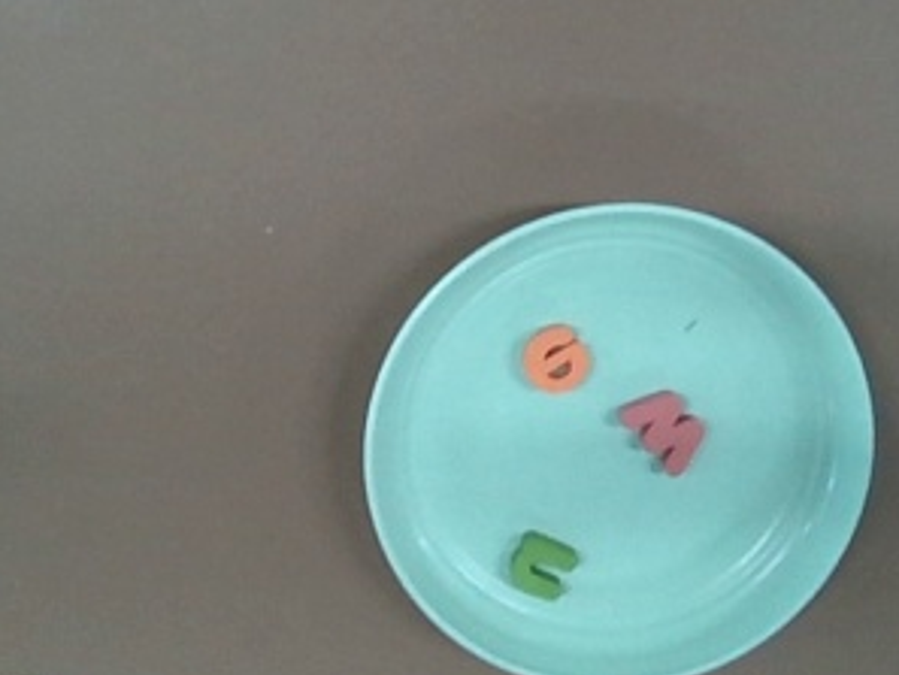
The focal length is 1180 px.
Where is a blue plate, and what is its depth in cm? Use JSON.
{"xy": [700, 558], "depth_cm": 48.6}
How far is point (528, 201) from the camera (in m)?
0.458
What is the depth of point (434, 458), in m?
0.469
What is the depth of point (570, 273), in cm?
45.6
